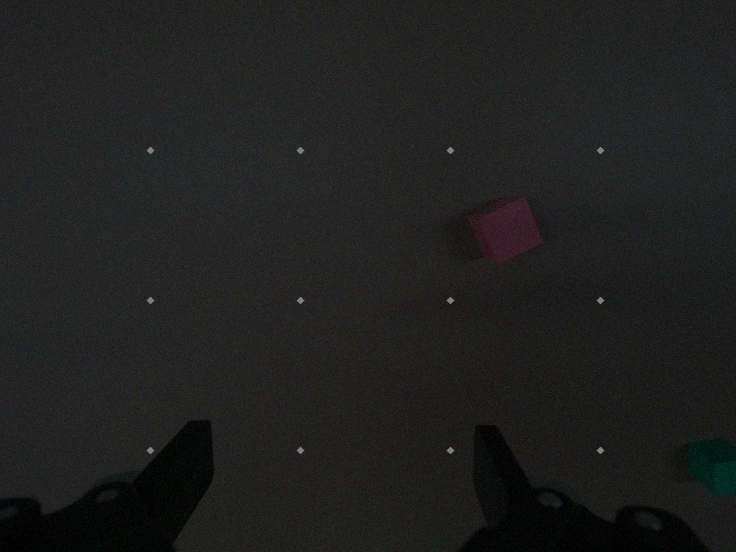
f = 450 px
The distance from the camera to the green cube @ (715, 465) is 58.7 cm.
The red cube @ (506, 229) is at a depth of 51.8 cm.
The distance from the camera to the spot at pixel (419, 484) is 64.9 cm.
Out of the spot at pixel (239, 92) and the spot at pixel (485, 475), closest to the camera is the spot at pixel (485, 475).
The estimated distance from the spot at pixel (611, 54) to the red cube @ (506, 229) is 25.4 cm.
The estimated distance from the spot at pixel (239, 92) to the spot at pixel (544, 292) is 46.7 cm.
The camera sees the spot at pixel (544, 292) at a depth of 59.3 cm.
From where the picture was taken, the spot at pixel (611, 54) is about 53.6 cm away.
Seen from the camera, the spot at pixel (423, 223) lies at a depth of 57.6 cm.
